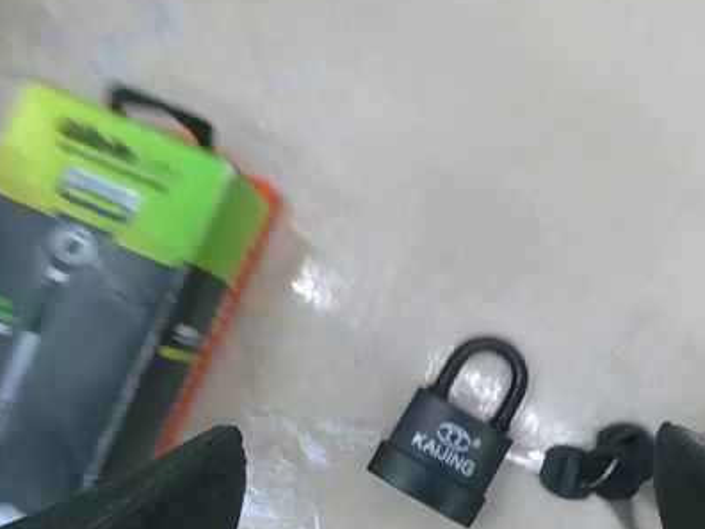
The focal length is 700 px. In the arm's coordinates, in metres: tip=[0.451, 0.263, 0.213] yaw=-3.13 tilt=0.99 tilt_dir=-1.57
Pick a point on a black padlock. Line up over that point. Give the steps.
Black padlock: at (442, 453)
Spot straight below the gripper: (448, 437)
Offset right in the image ≈ -0.003 m
Offset up in the image ≈ -0.007 m
Image right, in the arm's axes = (cos(yaw), sin(yaw)) = (cos(-3.13), sin(-3.13)) = (-1.000, -0.012)
Image up, in the arm's axes = (-sin(yaw), cos(yaw)) = (0.012, -1.000)
Move = offset right × image right + offset up × image up = -0.003 × (-1.000, -0.012) + (-0.007) × (0.012, -1.000) = (0.003, 0.007) m
Target = tip + move = (0.451, 0.263) + (0.003, 0.007) = (0.454, 0.270) m
Length of the move = √(0.003² + 0.007²) = 0.008 m
Lined up before the move (within 0.02 m)? 0.008 < 0.02, so yes
